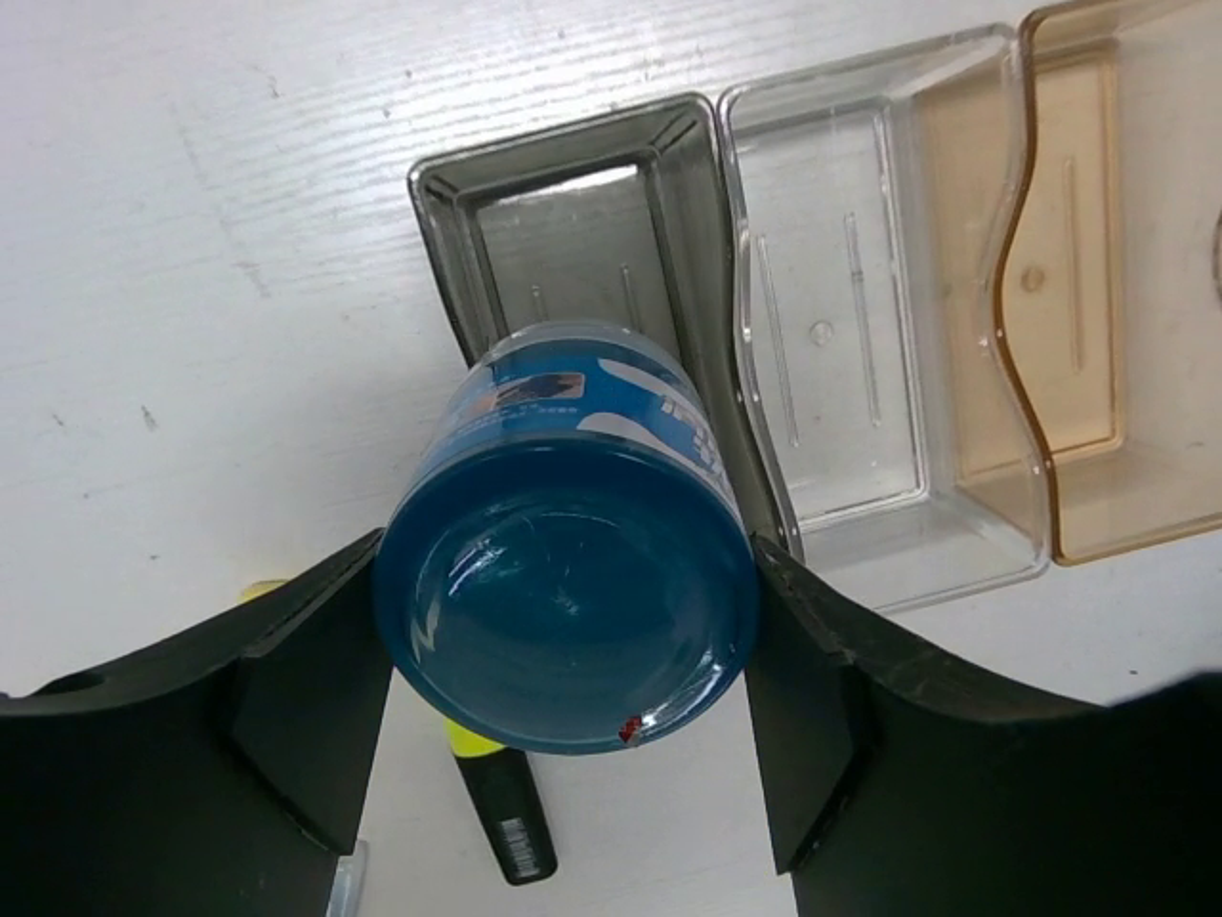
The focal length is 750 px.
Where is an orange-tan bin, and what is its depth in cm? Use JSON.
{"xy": [1117, 287], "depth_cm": 27.8}
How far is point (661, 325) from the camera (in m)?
0.268
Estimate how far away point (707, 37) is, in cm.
24.3
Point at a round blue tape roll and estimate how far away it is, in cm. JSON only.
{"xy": [568, 574], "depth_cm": 12.1}
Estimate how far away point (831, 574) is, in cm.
30.3
